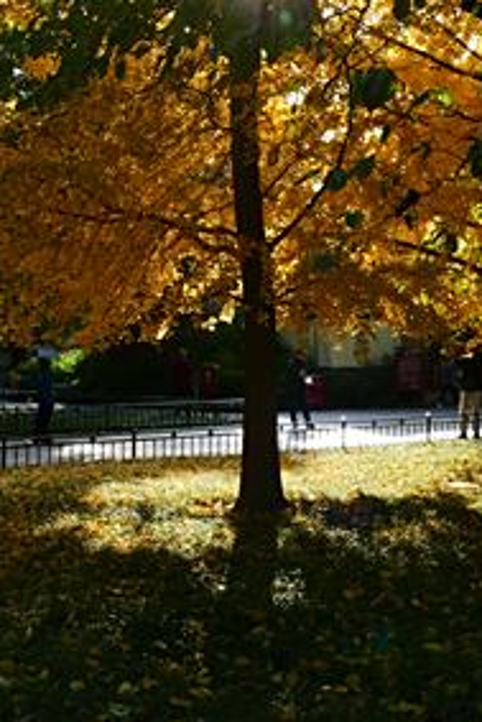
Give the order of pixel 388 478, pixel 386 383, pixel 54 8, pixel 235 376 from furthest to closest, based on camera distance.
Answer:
pixel 386 383 > pixel 235 376 > pixel 388 478 > pixel 54 8

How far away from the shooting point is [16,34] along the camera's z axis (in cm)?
679

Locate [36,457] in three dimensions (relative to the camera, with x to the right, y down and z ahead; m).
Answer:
(-3.60, 1.70, 22.69)

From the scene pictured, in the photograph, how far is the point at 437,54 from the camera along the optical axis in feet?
39.6

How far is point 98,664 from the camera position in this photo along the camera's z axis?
781 centimetres

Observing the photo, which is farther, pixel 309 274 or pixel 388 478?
pixel 388 478

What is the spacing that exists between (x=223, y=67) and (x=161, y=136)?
946 mm

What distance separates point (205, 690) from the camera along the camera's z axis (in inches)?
283

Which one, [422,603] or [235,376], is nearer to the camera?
[422,603]

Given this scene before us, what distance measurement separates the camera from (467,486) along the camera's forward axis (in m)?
17.3

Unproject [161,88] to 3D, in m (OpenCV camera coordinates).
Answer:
(-0.68, -2.33, 10.61)

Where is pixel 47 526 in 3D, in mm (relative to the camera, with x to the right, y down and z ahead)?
(-2076, 1772, 13825)

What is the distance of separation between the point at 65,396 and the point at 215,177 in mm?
28777

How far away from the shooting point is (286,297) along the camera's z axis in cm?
1363

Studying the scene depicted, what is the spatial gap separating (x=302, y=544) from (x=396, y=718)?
17.3ft

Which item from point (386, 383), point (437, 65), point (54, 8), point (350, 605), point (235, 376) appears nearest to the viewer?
point (54, 8)

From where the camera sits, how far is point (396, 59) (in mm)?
11806

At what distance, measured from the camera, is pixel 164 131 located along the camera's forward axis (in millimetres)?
11579

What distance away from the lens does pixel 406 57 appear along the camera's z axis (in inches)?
467

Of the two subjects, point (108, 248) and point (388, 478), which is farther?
point (388, 478)

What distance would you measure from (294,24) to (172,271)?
320 inches

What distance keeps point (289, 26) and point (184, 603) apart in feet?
16.7

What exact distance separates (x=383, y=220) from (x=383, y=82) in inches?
310
